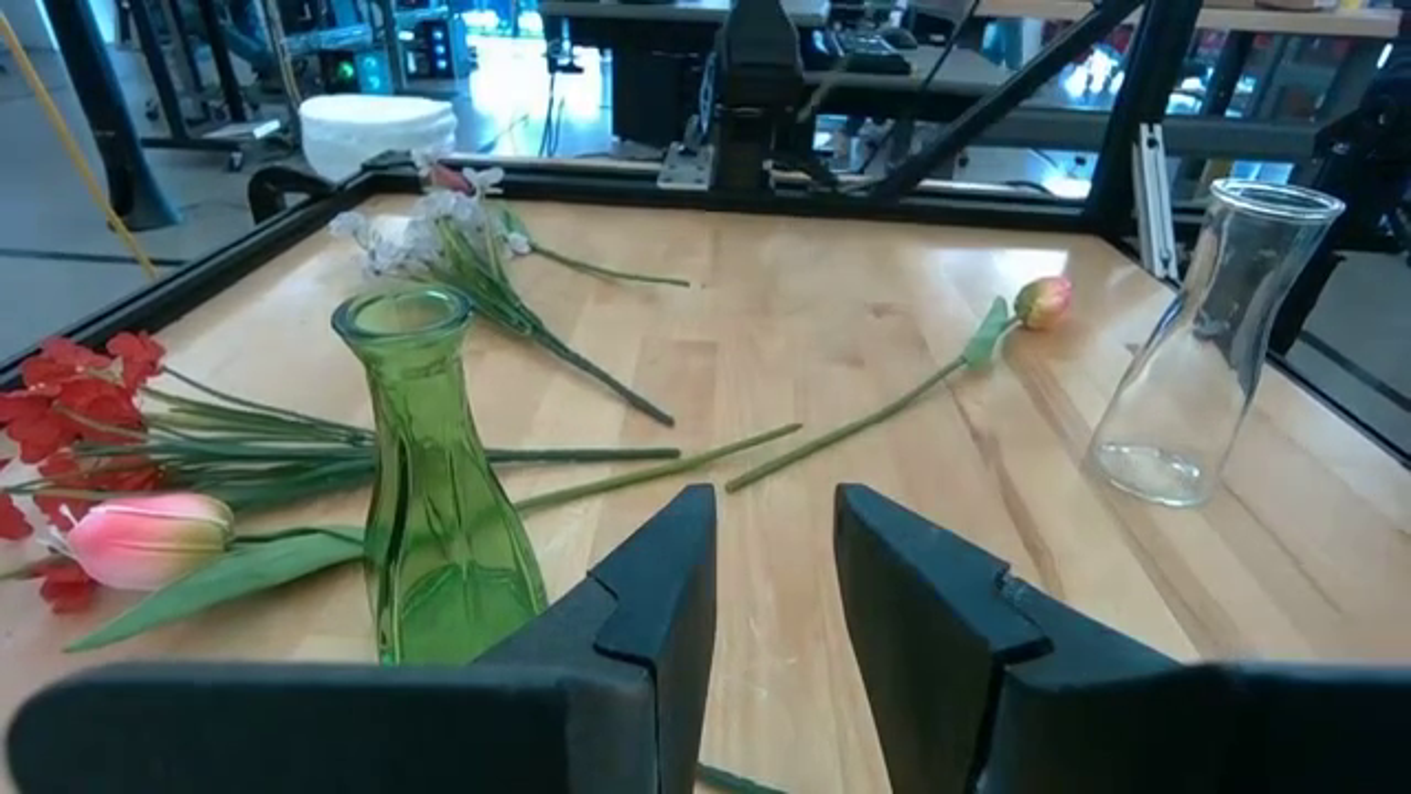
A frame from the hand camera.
How far does the camera sit from the pink tulip, in millimeters?
Seen from the camera, the pink tulip lies at a depth of 245 mm.
In this image, is the pink tulip narrower than 50 mm? Reply YES or NO.
YES
Tell me the distance from the camera to the green vase. (in millimeters)
The range from the camera to the green vase is 209 mm.
